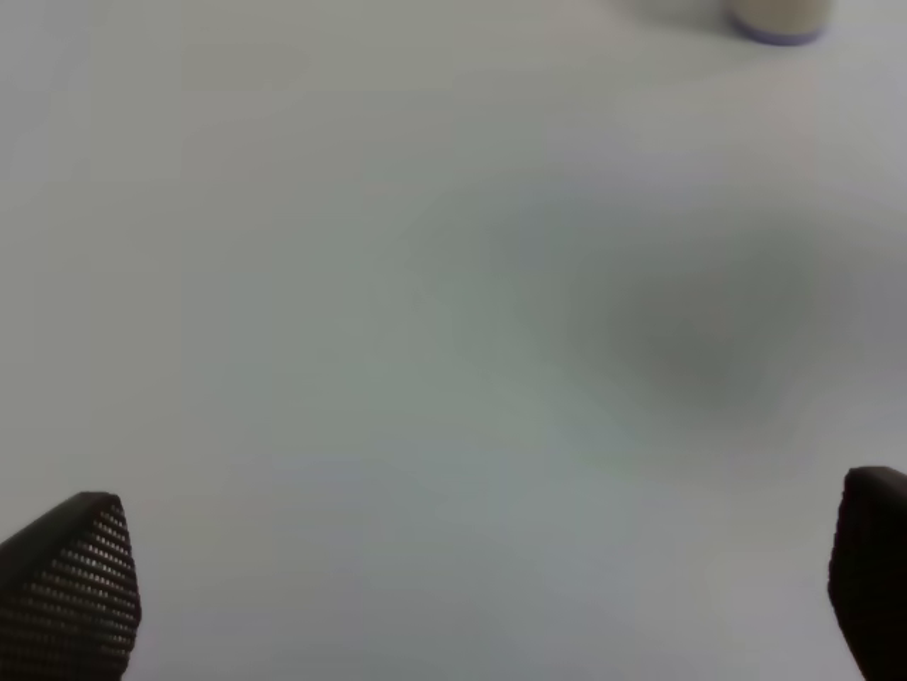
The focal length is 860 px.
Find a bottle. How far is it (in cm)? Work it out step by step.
Pixel: (775, 21)
Endpoints: (733, 22), (825, 22)
Size in pixels = 825 - 733 = 92 px
Actual size ≈ 5.4 cm
Distance = focal length × actual size / size in pixels = 860 × 5.4 / 92 = 50.5 cm
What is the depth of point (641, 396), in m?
0.402
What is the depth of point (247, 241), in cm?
44.5
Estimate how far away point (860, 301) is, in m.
0.431
